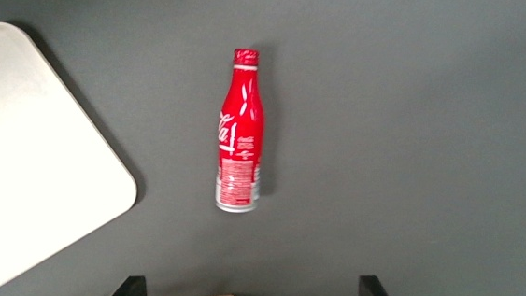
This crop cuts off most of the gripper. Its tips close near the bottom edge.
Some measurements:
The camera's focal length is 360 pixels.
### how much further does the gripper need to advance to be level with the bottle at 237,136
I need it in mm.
That'd be 252 millimetres.

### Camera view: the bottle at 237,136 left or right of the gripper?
Pretty sure it's left.

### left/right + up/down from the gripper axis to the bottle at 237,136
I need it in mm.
You'd move 29 millimetres left and 46 millimetres up.

